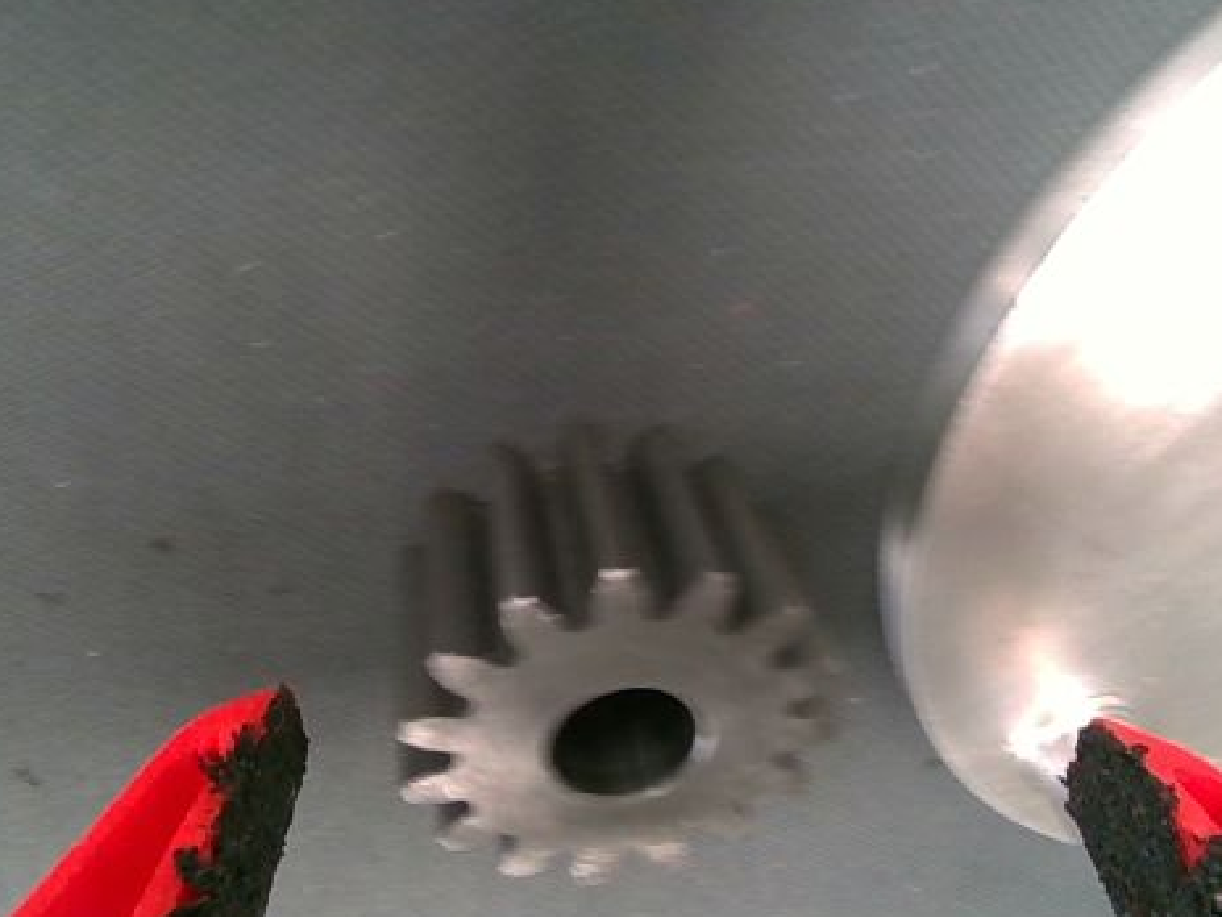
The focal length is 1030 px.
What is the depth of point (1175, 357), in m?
0.103
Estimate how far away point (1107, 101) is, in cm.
9.3
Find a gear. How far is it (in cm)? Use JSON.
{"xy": [633, 673], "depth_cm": 9.1}
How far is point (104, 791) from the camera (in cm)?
12.4
